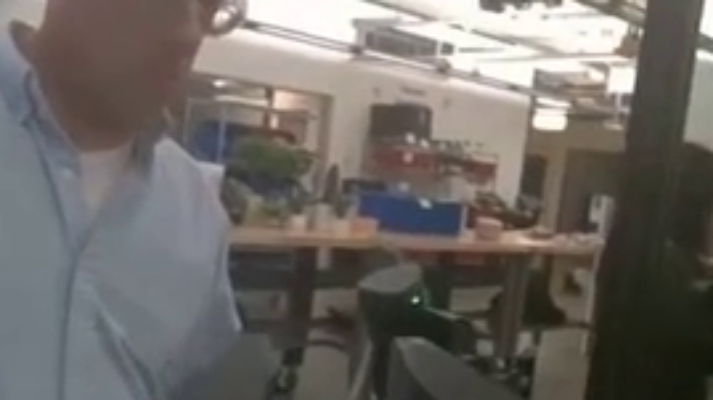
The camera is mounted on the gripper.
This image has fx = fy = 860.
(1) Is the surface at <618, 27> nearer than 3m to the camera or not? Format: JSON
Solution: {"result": false}
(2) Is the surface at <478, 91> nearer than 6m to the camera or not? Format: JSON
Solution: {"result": true}
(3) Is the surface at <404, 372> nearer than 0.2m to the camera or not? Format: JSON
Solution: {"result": true}
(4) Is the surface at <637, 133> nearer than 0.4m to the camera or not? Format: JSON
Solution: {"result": false}
